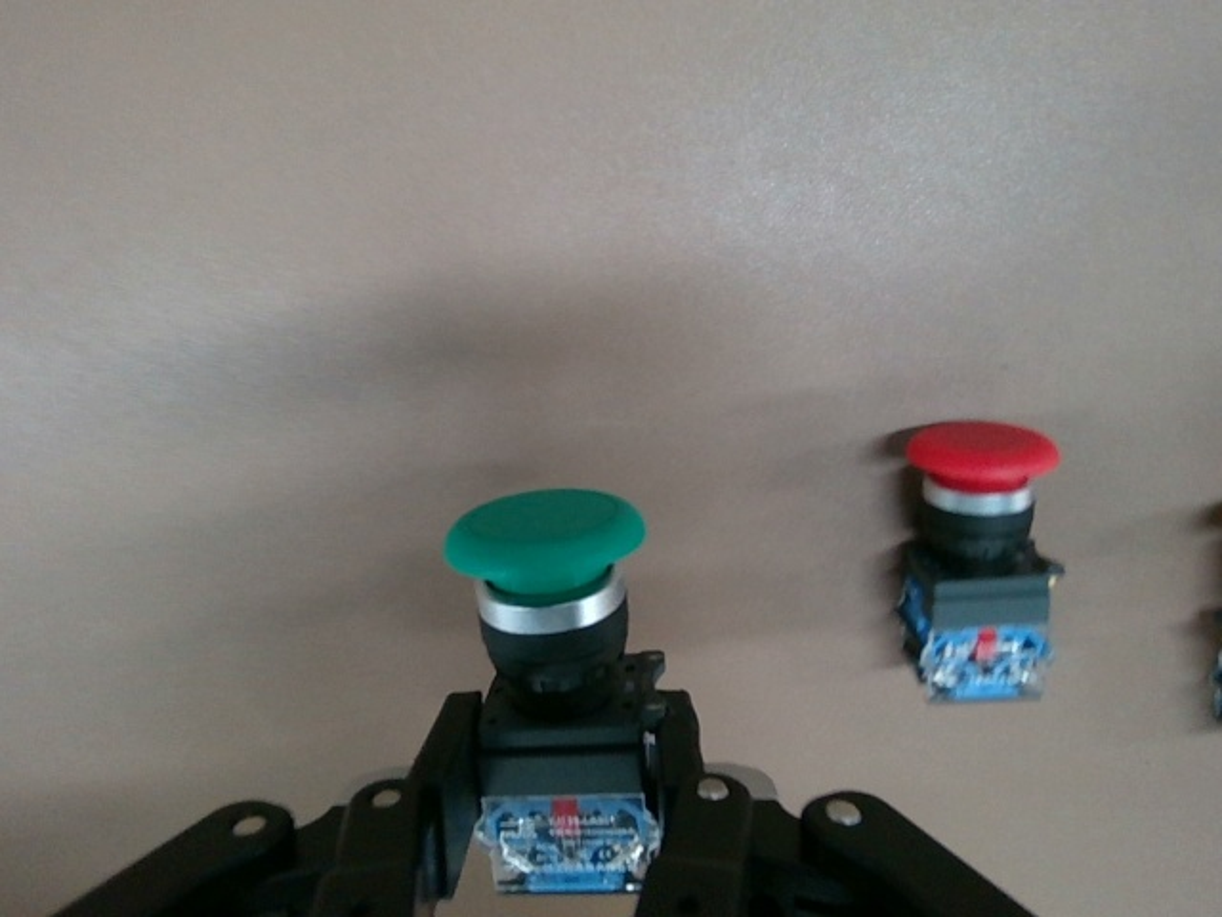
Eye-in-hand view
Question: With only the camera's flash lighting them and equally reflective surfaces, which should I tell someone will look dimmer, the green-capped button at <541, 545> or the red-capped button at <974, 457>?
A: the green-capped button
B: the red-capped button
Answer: B

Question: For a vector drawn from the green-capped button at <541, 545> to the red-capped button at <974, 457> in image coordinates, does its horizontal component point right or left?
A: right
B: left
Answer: A

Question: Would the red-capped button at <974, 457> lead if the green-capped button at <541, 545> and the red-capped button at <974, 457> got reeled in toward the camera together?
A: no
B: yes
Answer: A

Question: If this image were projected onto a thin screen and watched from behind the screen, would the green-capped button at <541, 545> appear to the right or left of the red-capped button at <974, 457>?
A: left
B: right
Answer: B

